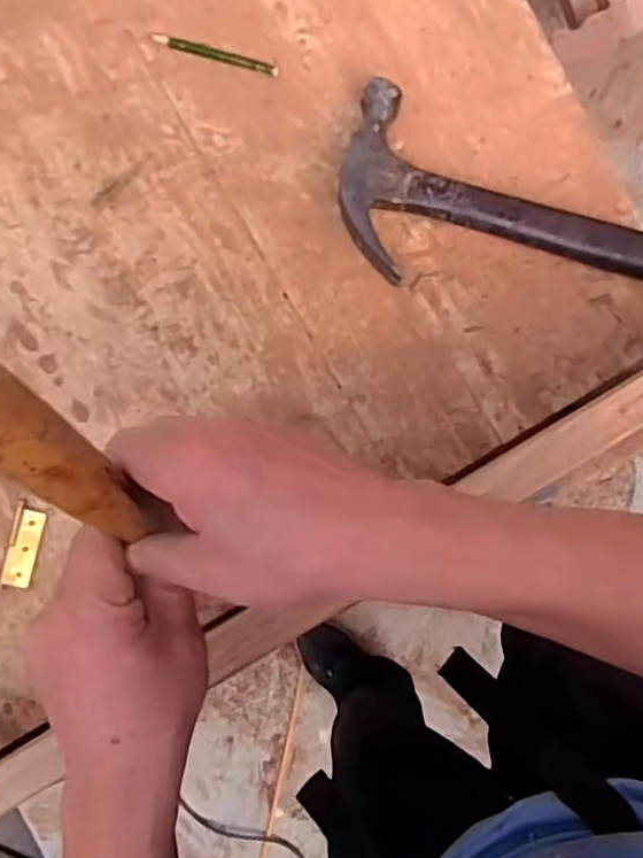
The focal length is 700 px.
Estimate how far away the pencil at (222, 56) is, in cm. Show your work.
Edges: (151, 36), (278, 72)
Real size across the view ≈ 9.7 cm
Apparent size = √((278 − 151)² + (72 − 36)²) = 132 px
Depth = focal length × real size / apparent size = 700 × 9.7 / 132 = 51.4 cm
